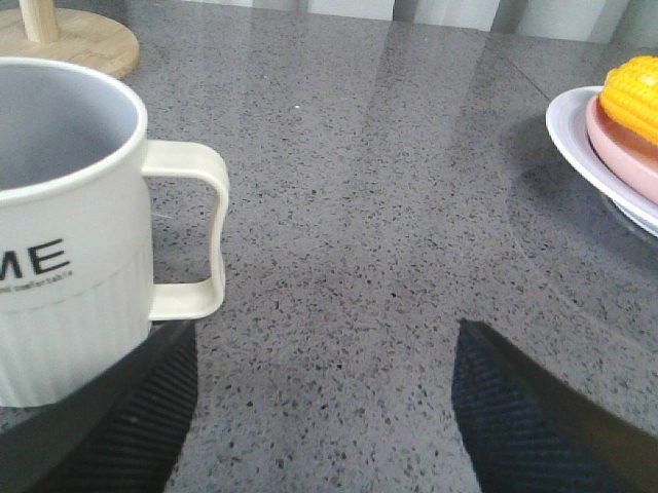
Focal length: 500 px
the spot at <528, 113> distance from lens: 43.0 centimetres
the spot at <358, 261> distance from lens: 26.3 centimetres
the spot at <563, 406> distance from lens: 8.0 centimetres
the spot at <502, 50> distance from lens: 53.9 centimetres
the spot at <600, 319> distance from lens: 25.6 centimetres
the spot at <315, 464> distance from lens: 18.1 centimetres
